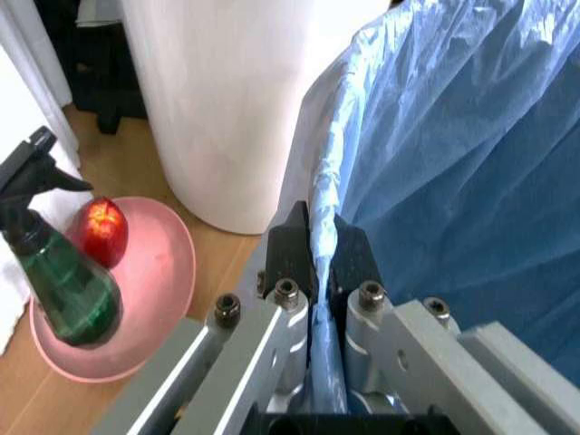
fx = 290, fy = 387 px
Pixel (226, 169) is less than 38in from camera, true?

Yes.

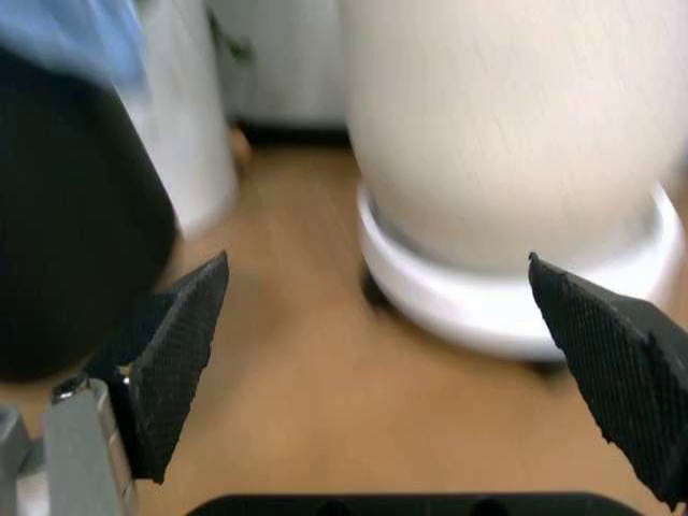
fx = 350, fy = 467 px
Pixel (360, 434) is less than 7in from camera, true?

No.

